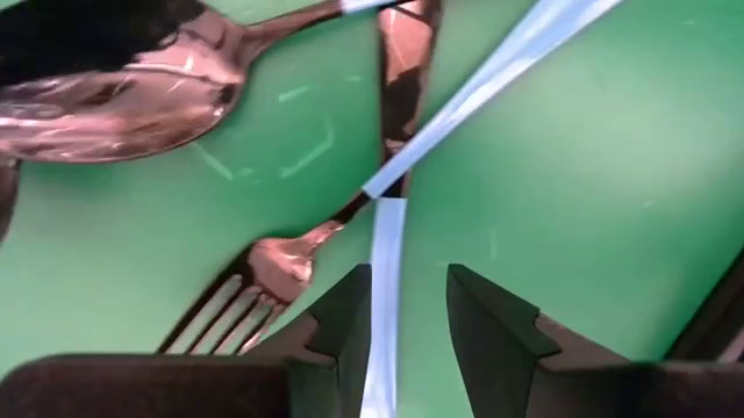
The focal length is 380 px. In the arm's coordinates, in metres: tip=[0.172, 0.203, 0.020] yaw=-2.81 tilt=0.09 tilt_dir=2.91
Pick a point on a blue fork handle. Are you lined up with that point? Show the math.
Blue fork handle: at (384, 292)
Going straight down, the gripper lands at: (400, 240)
Offset right in the image ≈ -0.006 m
Offset up in the image ≈ -0.019 m
Image right, in the arm's axes = (cos(yaw), sin(yaw)) = (cos(-2.81), sin(-2.81)) = (-0.946, -0.326)
Image up, in the arm's axes = (-sin(yaw), cos(yaw)) = (0.326, -0.946)
Move = offset right · image right + offset up · image up = -0.006 · (-0.946, -0.326) + (-0.019) · (0.326, -0.946) = (-0.001, 0.020) m
Target = tip + move = (0.172, 0.203) + (-0.001, 0.020) = (0.171, 0.223) m
Length of the move = √((-0.001)² + 0.020²) = 0.02002 m
Lined up (within 0.02 m)? 0.02002 ≥ 0.02, so no
